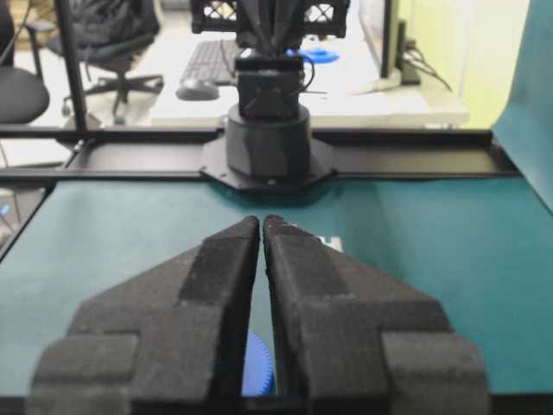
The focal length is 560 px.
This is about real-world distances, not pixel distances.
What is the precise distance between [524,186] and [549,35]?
0.618 feet

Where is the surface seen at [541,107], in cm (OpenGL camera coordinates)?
(32.1, 12.9, -67.0)

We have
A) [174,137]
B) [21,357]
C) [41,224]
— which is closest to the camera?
[21,357]

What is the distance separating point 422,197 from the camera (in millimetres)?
692

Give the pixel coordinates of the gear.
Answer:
(257, 363)

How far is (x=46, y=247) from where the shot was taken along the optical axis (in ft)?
1.962

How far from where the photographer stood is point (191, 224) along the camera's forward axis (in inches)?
25.08

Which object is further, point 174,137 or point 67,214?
point 174,137

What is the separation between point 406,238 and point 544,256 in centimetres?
14.0

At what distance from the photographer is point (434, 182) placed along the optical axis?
724 mm

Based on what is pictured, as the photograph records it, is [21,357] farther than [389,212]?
No

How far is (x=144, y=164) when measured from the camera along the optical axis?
30.50 inches

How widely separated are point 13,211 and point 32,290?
0.191 meters

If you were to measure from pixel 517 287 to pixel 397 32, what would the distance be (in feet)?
2.552

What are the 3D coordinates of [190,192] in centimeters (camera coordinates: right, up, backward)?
(-10.3, 2.9, -70.3)

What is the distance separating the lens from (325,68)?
1.243m

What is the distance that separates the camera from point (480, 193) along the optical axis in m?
0.701

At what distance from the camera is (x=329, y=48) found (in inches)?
54.23
